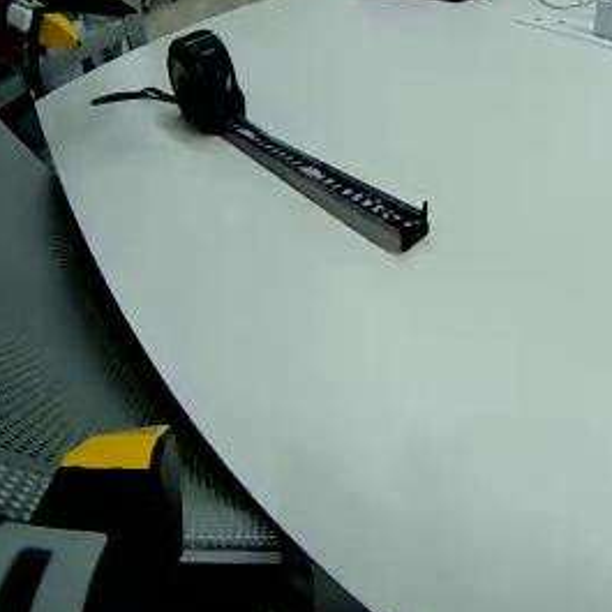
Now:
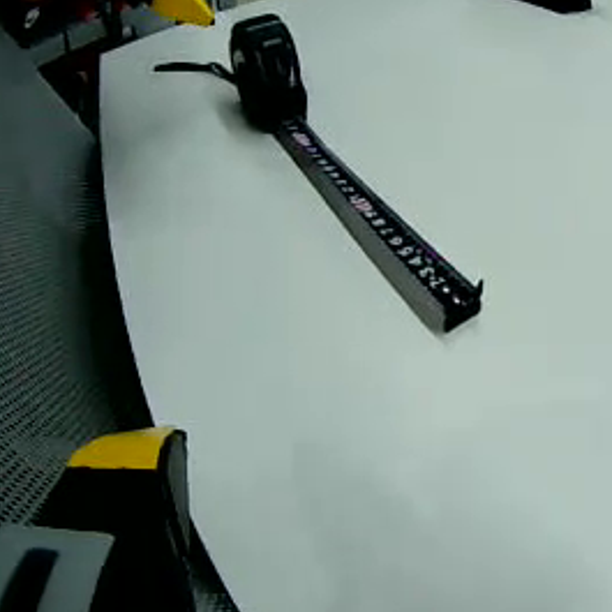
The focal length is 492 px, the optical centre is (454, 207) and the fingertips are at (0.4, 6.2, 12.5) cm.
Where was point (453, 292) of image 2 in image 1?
[403, 218]
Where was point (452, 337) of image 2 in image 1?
[408, 255]
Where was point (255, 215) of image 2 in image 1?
[218, 200]
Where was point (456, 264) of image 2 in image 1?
[401, 198]
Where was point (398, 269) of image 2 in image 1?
[352, 212]
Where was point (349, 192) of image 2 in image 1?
[298, 165]
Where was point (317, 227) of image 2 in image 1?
[273, 199]
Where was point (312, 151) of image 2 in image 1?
[258, 140]
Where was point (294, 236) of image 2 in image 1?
[256, 209]
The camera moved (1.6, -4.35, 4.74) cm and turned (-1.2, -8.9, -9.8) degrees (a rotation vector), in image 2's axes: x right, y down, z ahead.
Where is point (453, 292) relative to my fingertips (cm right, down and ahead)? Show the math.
Same point in image 1: (403, 218)
Lens distortion: small
With the camera's turn undone = (403, 218) rotated by (1.2, 8.9, 9.8) degrees = (479, 205)
Shift in y = 205 − 292 = -87 px
Pixels from centre = 205 − 207 = -2 px
Depth = (focal length × move down − pixels from centre × move ahead) ÷ shift = (492 × (-4.35) − (-2) × 4.74) ÷ (-87) = (-2140.2 − (-9.48)) ÷ (-87) = -2130.72 ÷ (-87) = 24.5 cm
Right of the camera = (x − centre x) × depth ÷ focal length = (453 − 454) × 24.5 ÷ 492 = 0.0 cm
Down from the camera = (y − centre y) × depth ÷ focal length = (292 − 207) × 24.5 ÷ 492 = 4.2 cm
From the fingertips = (right, down, depth) − fingertips = (0.0, 4.2, 24.5) − (0.4, 6.2, 12.5) = (-0.4, -2.0, 12.0) cm
Would the fingertips close on that exact spot? no
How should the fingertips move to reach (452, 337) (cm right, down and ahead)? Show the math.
Same point in image 1: (408, 255)
Lens distortion: small
With the camera's turn undone = (408, 255) rotated by (1.2, 8.9, 9.8) degrees = (478, 243)
Shift in y = 243 − 337 = -94 px
Pixels from centre = 243 − 207 = 36 px
Depth = (focal length × move down − pixels from centre × move ahead) ÷ shift = (492 × (-4.35) − 36 × 4.74) ÷ (-94) = (-2140.2 − 170.64) ÷ (-94) = -2310.84 ÷ (-94) = 24.6 cm
Right of the camera ≈ -0.1 cm
Down from the camera ≈ 6.7 cm
From the fingertips = (right, down, depth) − fingertips = (-0.1, 6.7, 24.6) − (0.4, 6.2, 12.5) = (-0.5, 0.5, 12.1) cm
Would the fingertips close on that exact spot? no
